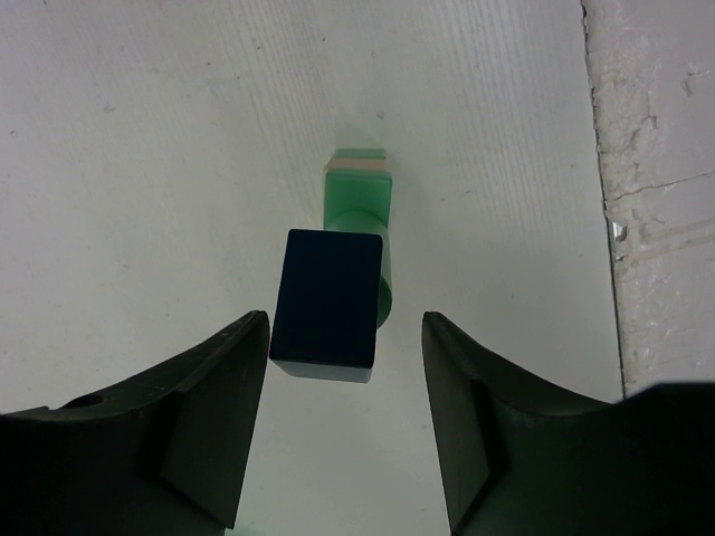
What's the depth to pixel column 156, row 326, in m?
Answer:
~0.308 meters
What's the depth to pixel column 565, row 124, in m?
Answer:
~0.243 meters
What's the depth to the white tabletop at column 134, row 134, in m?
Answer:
~0.255 meters
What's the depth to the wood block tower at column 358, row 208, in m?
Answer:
~0.192 meters
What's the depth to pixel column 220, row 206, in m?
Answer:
~0.270 meters
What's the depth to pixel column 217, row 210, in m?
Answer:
~0.271 meters
